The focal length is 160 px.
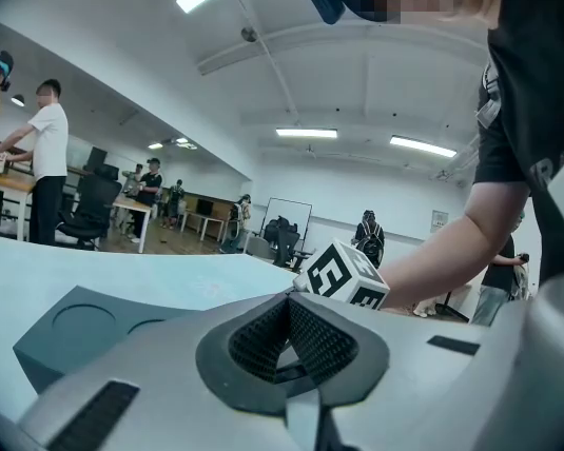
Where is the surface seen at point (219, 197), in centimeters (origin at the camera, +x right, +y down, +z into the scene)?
(-199.1, -87.8, 486.7)

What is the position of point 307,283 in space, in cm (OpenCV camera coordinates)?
(3.0, 6.9, 18.2)

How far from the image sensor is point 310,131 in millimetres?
2675

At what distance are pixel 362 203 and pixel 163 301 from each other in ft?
13.467

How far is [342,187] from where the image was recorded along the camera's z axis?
3.842 metres

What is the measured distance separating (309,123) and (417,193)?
317.0 cm

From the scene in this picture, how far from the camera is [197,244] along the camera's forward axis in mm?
3762

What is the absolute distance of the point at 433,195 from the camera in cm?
306.5

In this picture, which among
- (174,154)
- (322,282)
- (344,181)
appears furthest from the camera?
(174,154)

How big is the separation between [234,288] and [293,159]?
4.340 meters

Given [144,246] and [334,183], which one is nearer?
[144,246]

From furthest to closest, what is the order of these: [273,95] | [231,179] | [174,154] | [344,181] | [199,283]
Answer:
[174,154] > [231,179] > [344,181] > [273,95] > [199,283]

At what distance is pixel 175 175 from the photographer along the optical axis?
18.248 ft

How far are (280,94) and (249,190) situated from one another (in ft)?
8.838

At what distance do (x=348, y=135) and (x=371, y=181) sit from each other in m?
1.308

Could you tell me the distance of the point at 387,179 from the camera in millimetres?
3477

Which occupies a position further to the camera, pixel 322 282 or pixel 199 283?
pixel 199 283

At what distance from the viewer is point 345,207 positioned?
3791 mm

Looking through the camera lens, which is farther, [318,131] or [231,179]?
[231,179]

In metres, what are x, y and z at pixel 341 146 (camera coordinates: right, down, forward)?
(1.454, -1.930, 3.513)

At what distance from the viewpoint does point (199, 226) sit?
17.127 ft

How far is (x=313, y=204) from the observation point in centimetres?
404.3

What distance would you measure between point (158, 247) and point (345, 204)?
422.7 centimetres
